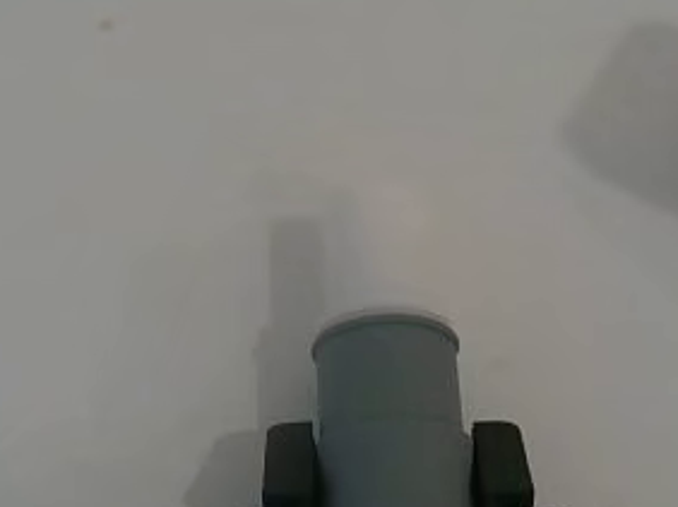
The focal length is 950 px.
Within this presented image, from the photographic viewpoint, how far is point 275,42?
0.184 m

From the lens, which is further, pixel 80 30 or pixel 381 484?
pixel 80 30

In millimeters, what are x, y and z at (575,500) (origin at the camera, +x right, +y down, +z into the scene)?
(39, 41, 153)

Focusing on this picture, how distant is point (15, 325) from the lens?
15.1 cm

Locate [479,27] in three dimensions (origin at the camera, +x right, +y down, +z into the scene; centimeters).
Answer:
(2.8, -4.5, 19.4)

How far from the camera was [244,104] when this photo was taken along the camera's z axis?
17.6 cm

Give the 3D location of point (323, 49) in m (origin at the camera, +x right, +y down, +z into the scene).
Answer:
(-0.003, -0.038, 0.185)

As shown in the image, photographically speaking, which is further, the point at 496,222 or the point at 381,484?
the point at 496,222

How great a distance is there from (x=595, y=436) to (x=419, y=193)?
5.4 centimetres

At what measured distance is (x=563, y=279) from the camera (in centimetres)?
17.1

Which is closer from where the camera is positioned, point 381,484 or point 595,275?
point 381,484

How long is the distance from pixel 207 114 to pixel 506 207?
0.057 m

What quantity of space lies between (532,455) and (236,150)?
74mm

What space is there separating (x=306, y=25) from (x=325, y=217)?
0.042m

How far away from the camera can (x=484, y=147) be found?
181mm

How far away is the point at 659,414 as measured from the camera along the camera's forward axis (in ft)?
0.534

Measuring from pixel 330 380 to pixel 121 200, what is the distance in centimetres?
4.8

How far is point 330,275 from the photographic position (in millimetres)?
163

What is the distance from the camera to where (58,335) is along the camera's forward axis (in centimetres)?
15.1

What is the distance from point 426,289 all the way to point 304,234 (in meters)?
0.023

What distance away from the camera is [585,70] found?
7.61 inches
